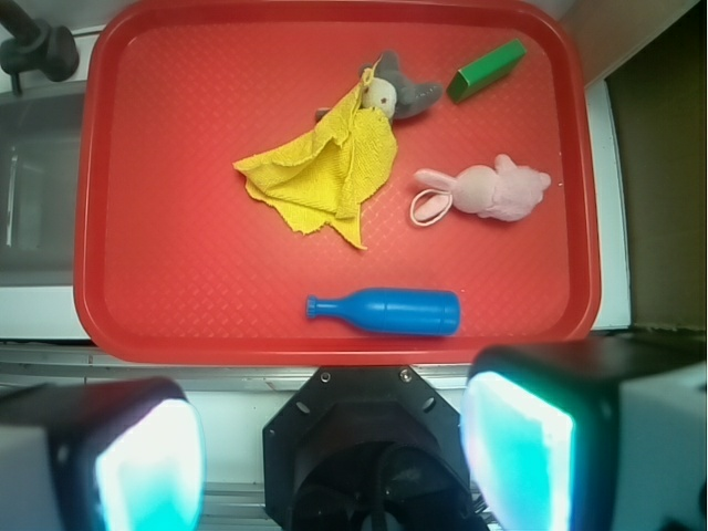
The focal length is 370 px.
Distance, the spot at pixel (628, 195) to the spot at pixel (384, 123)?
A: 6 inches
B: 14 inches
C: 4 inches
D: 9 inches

D

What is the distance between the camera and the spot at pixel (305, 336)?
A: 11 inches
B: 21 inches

A

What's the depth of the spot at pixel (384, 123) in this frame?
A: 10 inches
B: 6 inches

A

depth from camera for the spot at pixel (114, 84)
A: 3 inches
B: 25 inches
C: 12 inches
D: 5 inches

C

